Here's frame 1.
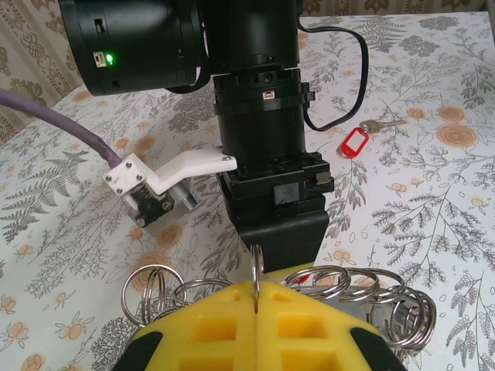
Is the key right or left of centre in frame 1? right
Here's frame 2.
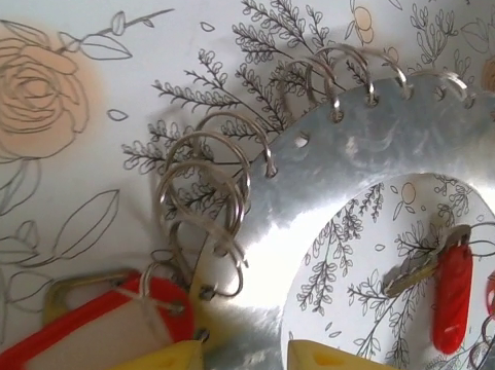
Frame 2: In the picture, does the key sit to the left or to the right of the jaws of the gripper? right
